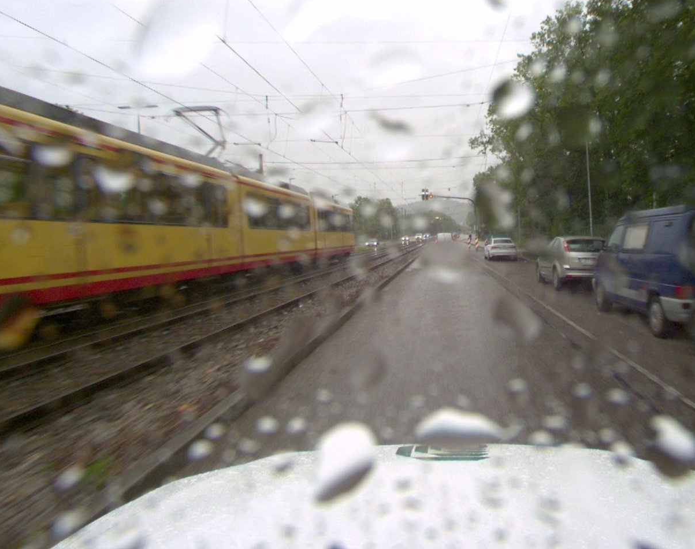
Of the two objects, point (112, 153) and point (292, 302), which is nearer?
point (112, 153)

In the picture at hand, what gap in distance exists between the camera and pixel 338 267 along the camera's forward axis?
29.9m

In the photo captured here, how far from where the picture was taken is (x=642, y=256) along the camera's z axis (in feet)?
25.9

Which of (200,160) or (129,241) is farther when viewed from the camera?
(200,160)

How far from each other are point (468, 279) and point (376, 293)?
462cm

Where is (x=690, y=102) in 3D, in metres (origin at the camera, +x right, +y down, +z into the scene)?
(15.11, -7.41, 22.13)

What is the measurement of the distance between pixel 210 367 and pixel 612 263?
7168 mm

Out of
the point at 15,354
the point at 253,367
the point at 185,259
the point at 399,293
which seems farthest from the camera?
the point at 399,293

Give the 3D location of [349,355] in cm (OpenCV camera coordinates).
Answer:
(9, 101, 735)

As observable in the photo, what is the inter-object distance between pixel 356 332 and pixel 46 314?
5.10 m

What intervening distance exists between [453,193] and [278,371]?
53.1 meters

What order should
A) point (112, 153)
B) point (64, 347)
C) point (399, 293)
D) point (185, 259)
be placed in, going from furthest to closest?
point (399, 293)
point (185, 259)
point (112, 153)
point (64, 347)

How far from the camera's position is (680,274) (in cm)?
706

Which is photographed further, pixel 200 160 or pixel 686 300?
pixel 200 160

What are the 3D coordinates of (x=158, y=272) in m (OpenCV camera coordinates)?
(-3.87, -0.09, 12.70)

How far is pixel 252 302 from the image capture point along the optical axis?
1444 centimetres

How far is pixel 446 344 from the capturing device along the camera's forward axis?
7826 mm

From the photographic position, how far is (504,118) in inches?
1740

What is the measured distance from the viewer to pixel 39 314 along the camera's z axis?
32.7 ft

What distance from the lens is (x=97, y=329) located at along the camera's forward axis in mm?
9941

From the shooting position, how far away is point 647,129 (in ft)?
67.5

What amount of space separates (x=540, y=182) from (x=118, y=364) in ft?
139

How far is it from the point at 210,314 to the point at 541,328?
676 cm
